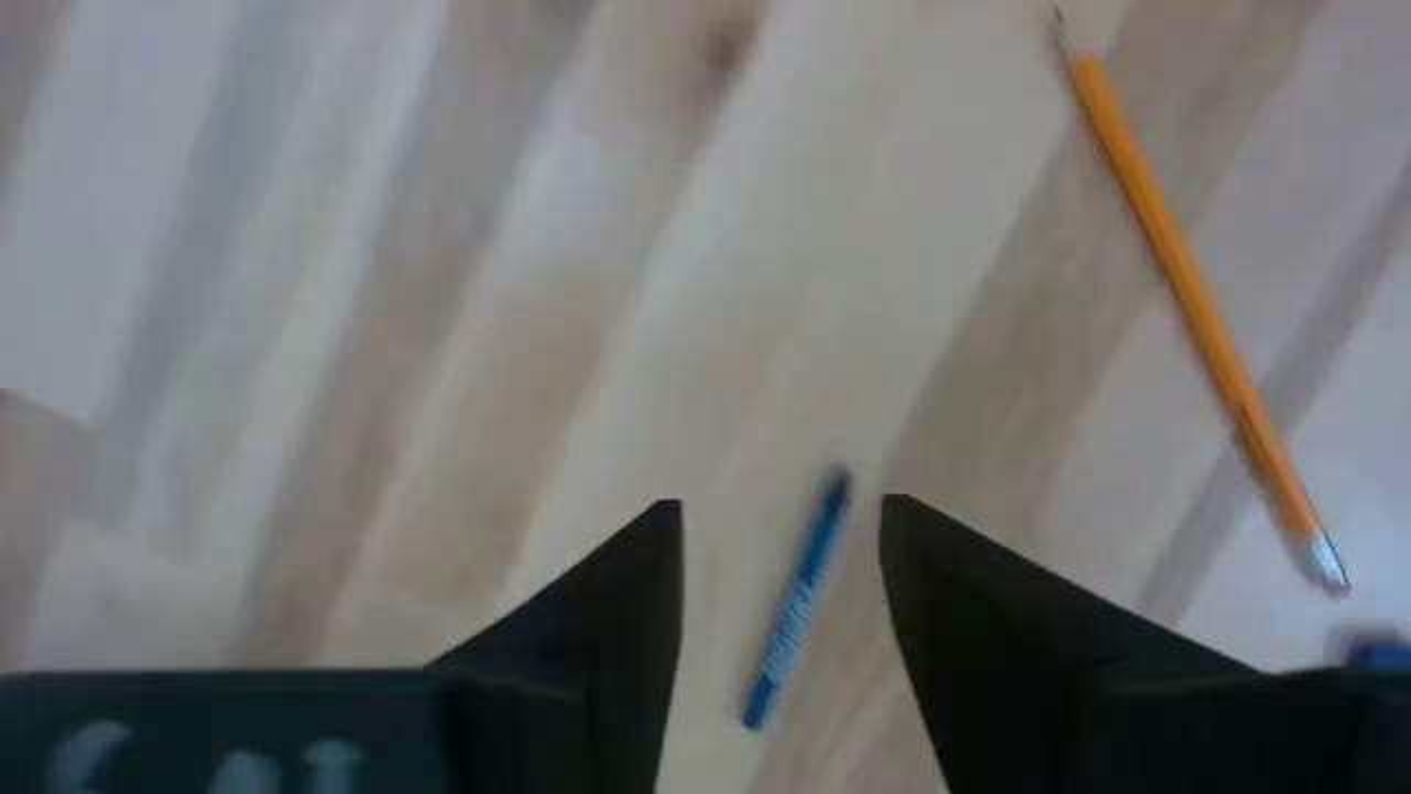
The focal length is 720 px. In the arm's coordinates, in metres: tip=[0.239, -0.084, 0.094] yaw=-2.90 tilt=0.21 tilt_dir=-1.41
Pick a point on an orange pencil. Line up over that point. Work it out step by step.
Orange pencil: pixel (1191, 312)
Spot straight below the gripper: (741, 418)
Error right in the picture ≈ 0.133 m
Error up in the picture ≈ 0.032 m
Picture right, in the arm's axes = (cos(yaw), sin(yaw)) = (cos(-2.90), sin(-2.90)) = (-0.971, -0.239)
Picture up, in the arm's axes = (-sin(yaw), cos(yaw)) = (0.239, -0.971)
Move = error right × picture right + error up × picture up = 0.133 × (-0.971, -0.239) + 0.032 × (0.239, -0.971) = (-0.121, -0.063) m
Goal = tip + move = (0.239, -0.084) + (-0.121, -0.063) = (0.118, -0.147) m
Length of the move = √((-0.121)² + (-0.063)²) = 0.136 m
Lined up already (within 0.02 m)? 0.136 ≥ 0.02, so no
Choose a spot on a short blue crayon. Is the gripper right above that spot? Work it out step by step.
Short blue crayon: pixel (794, 601)
Spot straight below the gripper: (741, 418)
Error right in the picture ≈ 0.018 m
Error up in the picture ≈ -0.058 m
Picture right, in the arm's axes = (cos(yaw), sin(yaw)) = (cos(-2.90), sin(-2.90)) = (-0.971, -0.239)
Picture up, in the arm's axes = (-sin(yaw), cos(yaw)) = (0.239, -0.971)
Move = error right × picture right + error up × picture up = 0.018 × (-0.971, -0.239) + (-0.058) × (0.239, -0.971) = (-0.031, 0.052) m
Goal = tip + move = (0.239, -0.084) + (-0.031, 0.052) = (0.208, -0.032) m
Length of the move = √((-0.031)² + 0.052²) = 0.061 m
Lined up (within 0.02 m)? 0.061 ≥ 0.02, so no
